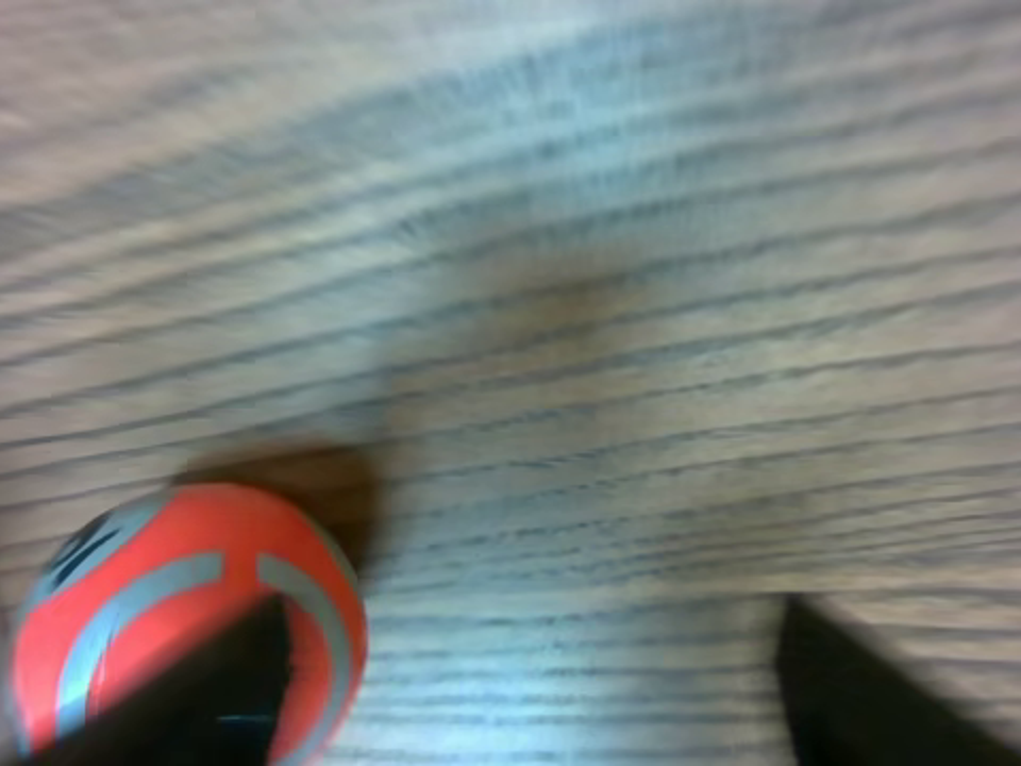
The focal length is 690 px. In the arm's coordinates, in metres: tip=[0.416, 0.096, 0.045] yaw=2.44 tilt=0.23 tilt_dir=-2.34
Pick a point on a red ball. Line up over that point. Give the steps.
Red ball: pixel (175, 560)
Spot straight below the gripper: (517, 483)
Error right in the image ≈ -0.053 m
Error up in the image ≈ 0.004 m
Image right, in the arm's axes = (cos(yaw), sin(yaw)) = (cos(2.44), sin(2.44)) = (-0.764, 0.645)
Image up, in the arm's axes = (-sin(yaw), cos(yaw)) = (-0.645, -0.764)
Move = error right × image right + error up × image up = -0.053 × (-0.764, 0.645) + 0.004 × (-0.645, -0.764) = (0.038, -0.037) m
Target = tip + move = (0.416, 0.096) + (0.038, -0.037) = (0.454, 0.059) m
Distance to move = √(0.038² + (-0.037)²) = 0.053 m
Lined up before moving (within 0.02 m)? 0.053 ≥ 0.02, so no
